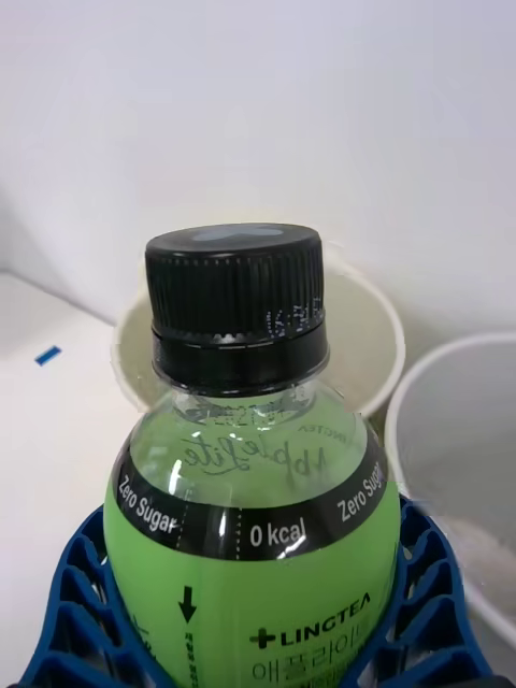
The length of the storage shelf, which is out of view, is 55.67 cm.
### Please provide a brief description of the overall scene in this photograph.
A capped plastic bottle with a printed label is held between blue, lattice-like gripper fingers in the foreground. Behind it, round, open-topped containers stand on a pale surface near a plain wall. A small blue strip is visible on the surface to the left.

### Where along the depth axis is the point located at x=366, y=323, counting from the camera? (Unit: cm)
About 33.4 centimetres.

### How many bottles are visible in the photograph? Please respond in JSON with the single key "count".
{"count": 1}

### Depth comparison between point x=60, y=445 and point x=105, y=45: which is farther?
Point x=60, y=445 is farther.

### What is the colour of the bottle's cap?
The cap of the bottle is black.

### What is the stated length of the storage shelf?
55.67 cm

